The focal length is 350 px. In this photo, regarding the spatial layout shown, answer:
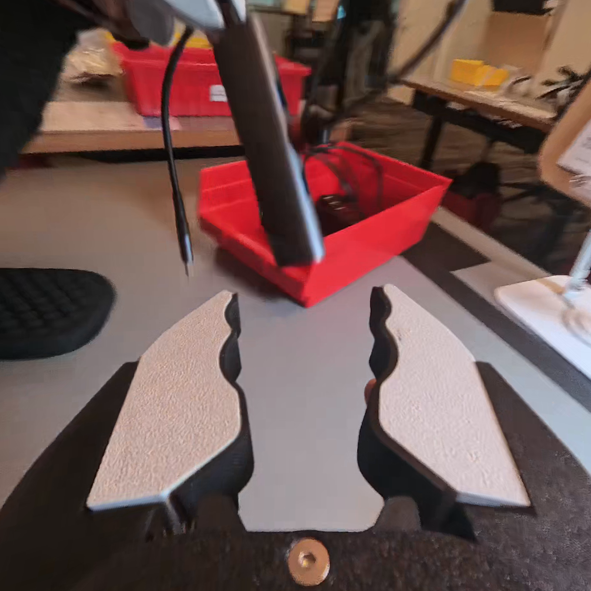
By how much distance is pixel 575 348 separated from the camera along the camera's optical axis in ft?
1.289

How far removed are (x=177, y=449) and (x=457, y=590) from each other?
0.171 ft

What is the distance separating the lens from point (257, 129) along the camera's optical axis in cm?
17.2

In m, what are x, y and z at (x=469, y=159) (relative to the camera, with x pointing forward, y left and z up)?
(3.471, -1.727, 1.324)

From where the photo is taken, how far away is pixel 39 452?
26.8cm

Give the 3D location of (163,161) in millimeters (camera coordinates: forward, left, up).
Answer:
(756, 268, 273)

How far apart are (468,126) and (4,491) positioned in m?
2.230

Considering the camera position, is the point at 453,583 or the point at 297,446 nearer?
the point at 453,583

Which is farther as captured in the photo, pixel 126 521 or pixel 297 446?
pixel 297 446

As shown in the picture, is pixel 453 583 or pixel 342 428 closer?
pixel 453 583

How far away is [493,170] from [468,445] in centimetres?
242.0

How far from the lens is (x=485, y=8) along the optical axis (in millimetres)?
4315

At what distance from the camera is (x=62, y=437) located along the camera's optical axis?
0.235ft

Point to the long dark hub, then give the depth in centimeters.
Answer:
(271,151), 17.1 centimeters

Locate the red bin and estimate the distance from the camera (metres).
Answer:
(366,255), 0.446 metres

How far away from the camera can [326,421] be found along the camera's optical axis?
0.302 meters

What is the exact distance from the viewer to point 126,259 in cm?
47.3

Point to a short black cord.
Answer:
[173, 164]

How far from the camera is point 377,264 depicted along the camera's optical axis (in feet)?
1.613

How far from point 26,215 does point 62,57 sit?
0.344m
